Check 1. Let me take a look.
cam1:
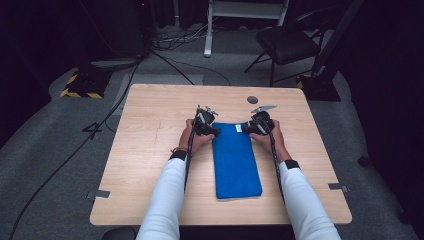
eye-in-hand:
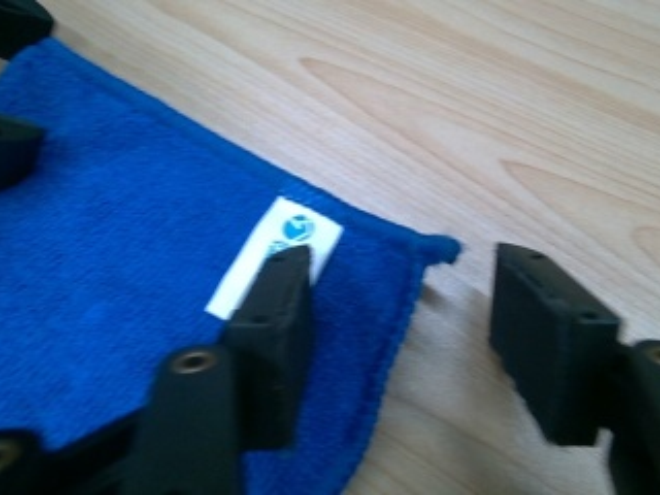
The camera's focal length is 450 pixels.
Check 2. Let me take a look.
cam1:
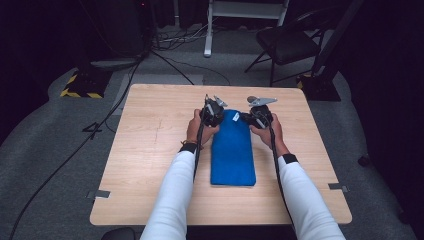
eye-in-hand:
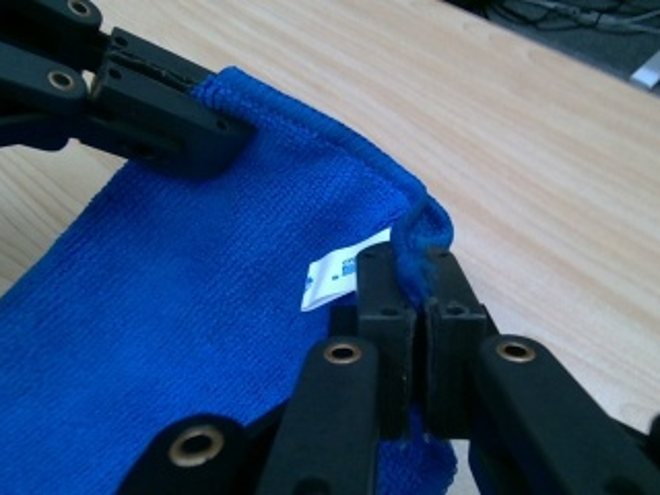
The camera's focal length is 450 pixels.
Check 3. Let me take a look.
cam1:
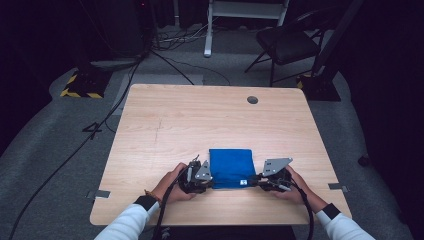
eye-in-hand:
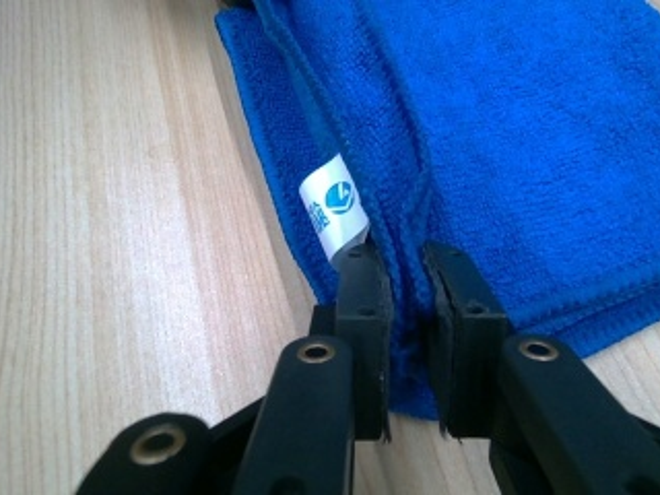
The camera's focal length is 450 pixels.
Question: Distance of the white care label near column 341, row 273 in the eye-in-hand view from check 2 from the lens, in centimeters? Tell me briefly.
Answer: 10.0 centimeters.

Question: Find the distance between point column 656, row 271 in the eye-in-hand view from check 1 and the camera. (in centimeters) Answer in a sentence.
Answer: The camera is 10.8 centimeters from point column 656, row 271 in the eye-in-hand view from check 1.

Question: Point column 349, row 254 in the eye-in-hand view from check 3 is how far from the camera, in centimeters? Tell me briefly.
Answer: Maybe 9.4 centimeters.

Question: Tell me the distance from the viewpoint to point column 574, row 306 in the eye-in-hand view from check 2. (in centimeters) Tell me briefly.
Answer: 17.1 centimeters from the camera.

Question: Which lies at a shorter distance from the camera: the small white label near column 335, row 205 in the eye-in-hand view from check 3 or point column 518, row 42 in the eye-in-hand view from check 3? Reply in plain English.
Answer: The small white label near column 335, row 205 in the eye-in-hand view from check 3, by the look of it.

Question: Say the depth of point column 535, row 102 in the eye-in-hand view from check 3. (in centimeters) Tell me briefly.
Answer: 13.2 centimeters or so.

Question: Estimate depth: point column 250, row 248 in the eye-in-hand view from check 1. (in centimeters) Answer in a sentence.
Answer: It's about 11.4 centimeters away.

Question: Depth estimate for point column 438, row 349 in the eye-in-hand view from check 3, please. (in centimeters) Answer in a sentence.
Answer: The camera is 7.8 centimeters from point column 438, row 349 in the eye-in-hand view from check 3.

